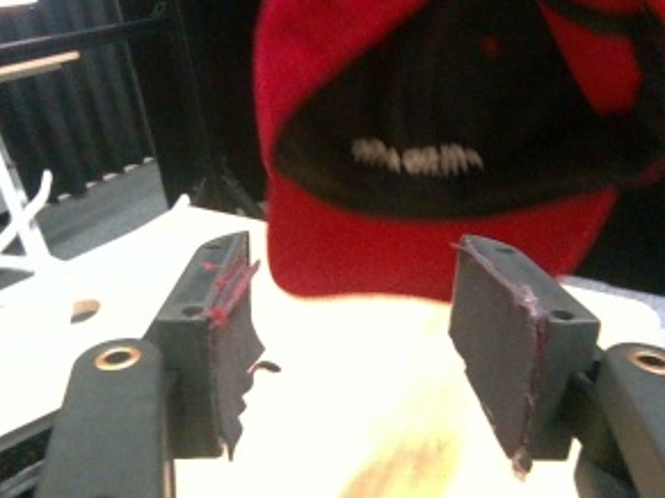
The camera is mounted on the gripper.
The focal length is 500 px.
**the depth at the surface at x=145, y=213? Tell me briefly.**
The estimated depth of the surface at x=145, y=213 from the camera is 218.1 cm.

**the depth at the surface at x=343, y=229? Tell me briefly.**
The estimated depth of the surface at x=343, y=229 from the camera is 28.3 cm.

**the depth at the surface at x=508, y=487? Tell me briefly.**
The estimated depth of the surface at x=508, y=487 from the camera is 31.7 cm.

**the depth at the surface at x=202, y=414? Tell me briefly.**
The estimated depth of the surface at x=202, y=414 from the camera is 7.6 cm.

